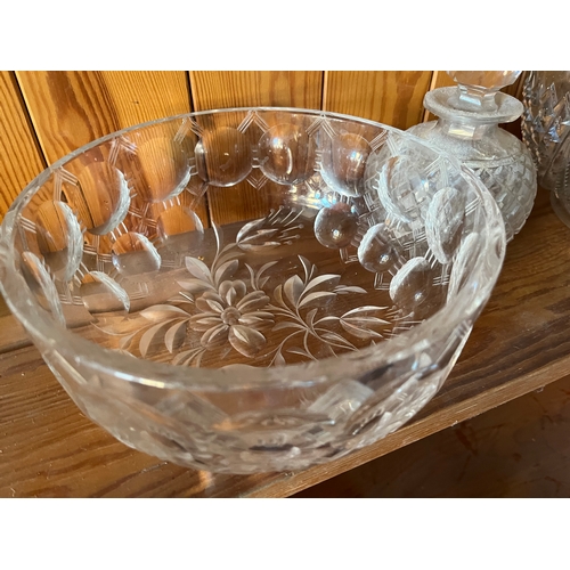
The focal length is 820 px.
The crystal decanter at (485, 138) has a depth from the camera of 55 cm.
